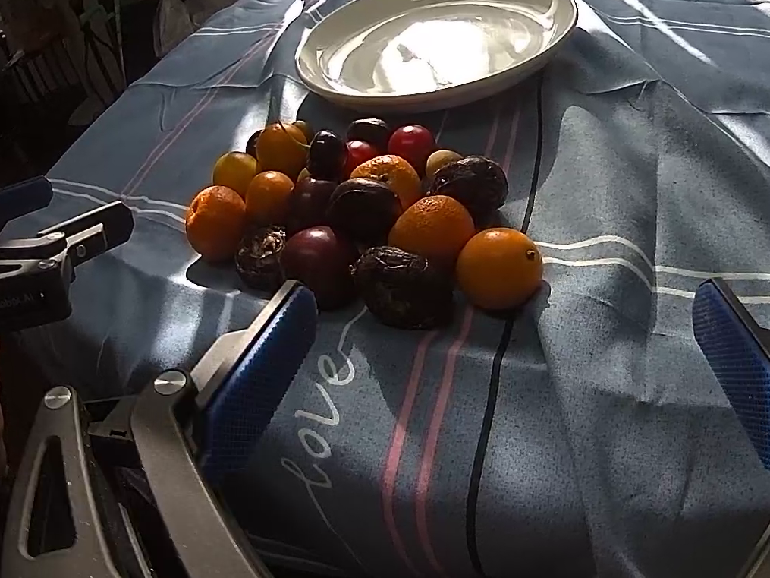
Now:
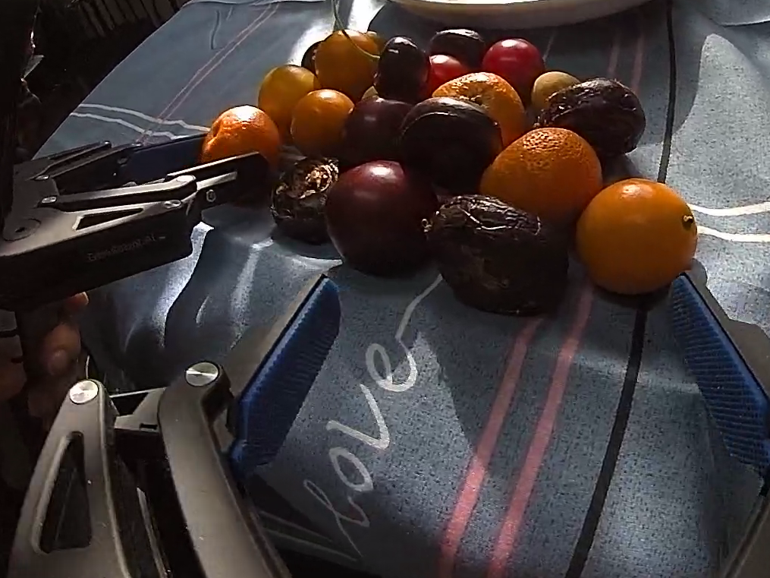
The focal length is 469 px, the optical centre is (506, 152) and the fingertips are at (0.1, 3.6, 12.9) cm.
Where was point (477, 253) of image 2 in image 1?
[387, 286]
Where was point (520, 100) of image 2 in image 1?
[417, 174]
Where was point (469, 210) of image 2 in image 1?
[379, 256]
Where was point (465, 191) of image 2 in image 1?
[377, 244]
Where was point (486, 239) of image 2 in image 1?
[391, 276]
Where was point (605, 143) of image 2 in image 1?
[477, 204]
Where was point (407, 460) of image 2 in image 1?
[353, 431]
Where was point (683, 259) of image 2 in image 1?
[532, 281]
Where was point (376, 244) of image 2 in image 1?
[319, 286]
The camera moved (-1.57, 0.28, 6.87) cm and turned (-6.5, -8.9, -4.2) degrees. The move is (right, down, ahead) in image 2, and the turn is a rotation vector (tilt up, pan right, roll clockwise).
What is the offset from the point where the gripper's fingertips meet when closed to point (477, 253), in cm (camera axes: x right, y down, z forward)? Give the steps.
Match in image 1: (387, 286)
Lens distortion: too large to triangulate
Depth ≈ 13.4 cm
Right of the camera = (x − centre x) × depth / focal length = (477 − 506) × 13.4 / 469 = -0.8 cm
Down from the camera = (y − centre y) × depth / focal length = (253 − 152) × 13.4 / 469 = 2.9 cm
Offset = (right, down, depth) − fingertips = (-0.8, 2.9, 13.4) − (0.1, 3.6, 12.9) = (-0.9, -0.7, 0.5) cm
Is that point where the fingertips would close? maybe
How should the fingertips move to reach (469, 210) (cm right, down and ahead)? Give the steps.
Match in image 1: (379, 256)
Lens distortion: too large to triangulate
Depth ≈ 13.9 cm
Right of the camera = (x − centre x) × depth / focal length = (469 − 506) × 13.9 / 469 = -1.1 cm
Down from the camera = (y − centre y) × depth / focal length = (210 − 152) × 13.9 / 469 = 1.7 cm
Offset = (right, down, depth) − fingertips = (-1.1, 1.7, 13.9) − (0.1, 3.6, 12.9) = (-1.2, -1.9, 1.0) cm
Is that point where the fingertips would close? maybe
